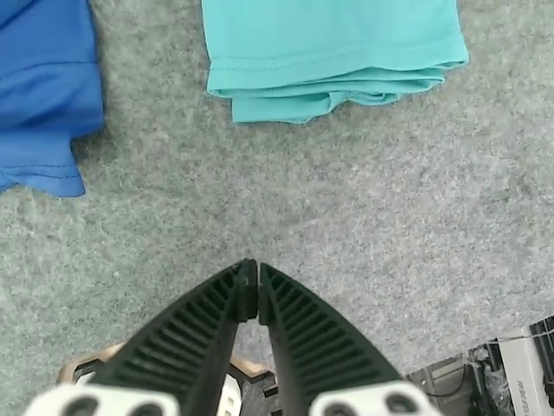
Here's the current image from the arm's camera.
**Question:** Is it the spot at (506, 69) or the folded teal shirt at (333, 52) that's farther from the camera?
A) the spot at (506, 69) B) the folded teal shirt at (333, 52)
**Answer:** A

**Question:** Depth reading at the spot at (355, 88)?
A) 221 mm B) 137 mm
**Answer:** A

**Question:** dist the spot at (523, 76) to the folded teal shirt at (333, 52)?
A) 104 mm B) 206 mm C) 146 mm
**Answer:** C

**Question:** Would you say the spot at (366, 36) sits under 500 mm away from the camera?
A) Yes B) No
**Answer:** A

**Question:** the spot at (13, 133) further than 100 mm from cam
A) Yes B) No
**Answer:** A

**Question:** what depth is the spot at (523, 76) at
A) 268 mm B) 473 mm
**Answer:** A

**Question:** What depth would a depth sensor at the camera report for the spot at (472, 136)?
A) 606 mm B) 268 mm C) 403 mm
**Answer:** B

